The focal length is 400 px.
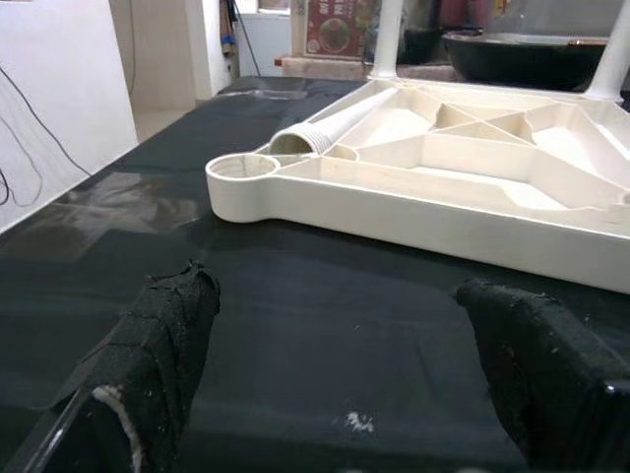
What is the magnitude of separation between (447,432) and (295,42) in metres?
1.278

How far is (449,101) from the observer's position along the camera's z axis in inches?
19.54

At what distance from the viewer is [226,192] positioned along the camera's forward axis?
11.04 inches

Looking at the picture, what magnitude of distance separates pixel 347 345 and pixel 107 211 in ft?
0.727

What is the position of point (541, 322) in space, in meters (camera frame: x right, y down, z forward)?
(0.041, 0.015, 0.073)

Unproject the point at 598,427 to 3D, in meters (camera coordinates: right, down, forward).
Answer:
(0.042, 0.028, 0.061)

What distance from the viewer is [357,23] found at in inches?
45.68

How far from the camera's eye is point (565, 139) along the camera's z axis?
43.7 centimetres

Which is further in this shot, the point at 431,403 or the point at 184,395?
the point at 431,403

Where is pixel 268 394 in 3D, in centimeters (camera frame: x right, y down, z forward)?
(-2.0, 6.5, 16.9)

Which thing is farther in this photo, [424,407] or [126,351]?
[424,407]

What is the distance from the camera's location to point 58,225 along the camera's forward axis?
0.944 feet

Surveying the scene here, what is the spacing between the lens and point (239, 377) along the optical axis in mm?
175

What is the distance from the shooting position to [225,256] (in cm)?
25.8

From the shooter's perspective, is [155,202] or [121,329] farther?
[155,202]

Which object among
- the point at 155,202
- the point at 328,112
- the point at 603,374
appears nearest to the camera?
the point at 603,374

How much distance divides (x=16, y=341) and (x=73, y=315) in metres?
0.025

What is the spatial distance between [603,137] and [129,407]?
0.453 m

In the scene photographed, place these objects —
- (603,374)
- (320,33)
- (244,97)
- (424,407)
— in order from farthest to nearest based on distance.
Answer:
(320,33) > (244,97) > (424,407) > (603,374)

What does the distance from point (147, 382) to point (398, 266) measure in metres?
0.202

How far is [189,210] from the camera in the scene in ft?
1.031

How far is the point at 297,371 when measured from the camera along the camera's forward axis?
0.179 meters

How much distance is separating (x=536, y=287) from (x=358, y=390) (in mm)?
133
